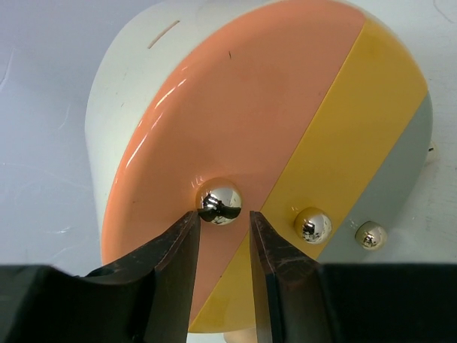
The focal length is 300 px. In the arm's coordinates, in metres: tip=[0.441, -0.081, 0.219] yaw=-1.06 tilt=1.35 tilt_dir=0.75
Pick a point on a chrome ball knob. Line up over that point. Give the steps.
Chrome ball knob: at (218, 201)
Going straight down, the gripper lands at: (224, 216)
Error right in the image ~ 0.007 m, ignoring height (the point only appears left of the landing spot because of the viewpoint)
Error up in the image ~ 0.004 m
Image right, in the arm's axes = (cos(yaw), sin(yaw)) = (cos(-1.06), sin(-1.06)) = (0.489, -0.872)
Image up, in the arm's axes = (-sin(yaw), cos(yaw)) = (0.872, 0.489)
Move = error right * image right + error up * image up = 0.007 * (0.489, -0.872) + 0.004 * (0.872, 0.489) = (0.007, -0.004) m
New position = tip + move = (0.441, -0.081) + (0.007, -0.004) = (0.448, -0.085) m
Distance to move = sqrt(0.007**2 + (-0.004)**2) = 0.008 m
Lined up already (within 0.02 m)? 0.008 < 0.02, so yes
